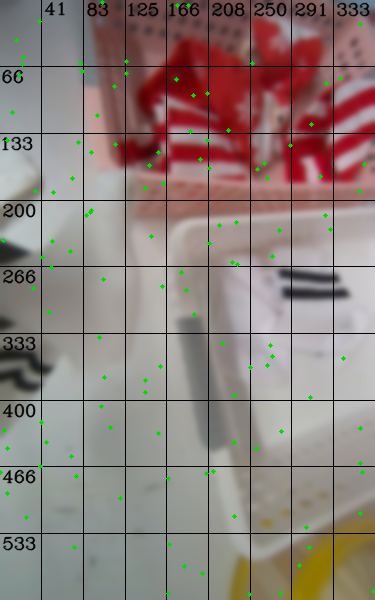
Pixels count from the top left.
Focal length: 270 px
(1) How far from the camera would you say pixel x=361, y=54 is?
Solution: ~283 mm.
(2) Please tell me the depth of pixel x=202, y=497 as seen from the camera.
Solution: ~242 mm.
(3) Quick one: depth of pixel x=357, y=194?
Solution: ~250 mm.
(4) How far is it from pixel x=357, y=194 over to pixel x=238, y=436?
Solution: ~249 mm.
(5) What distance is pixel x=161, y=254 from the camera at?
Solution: ~254 mm.
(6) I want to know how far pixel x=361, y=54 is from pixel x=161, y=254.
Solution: ~309 mm.
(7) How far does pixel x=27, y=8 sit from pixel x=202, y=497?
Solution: ~482 mm.
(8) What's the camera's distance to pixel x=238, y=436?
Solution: ~257 mm.
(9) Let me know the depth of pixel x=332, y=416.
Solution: ~294 mm.
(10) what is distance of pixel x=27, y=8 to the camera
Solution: ~237 mm.
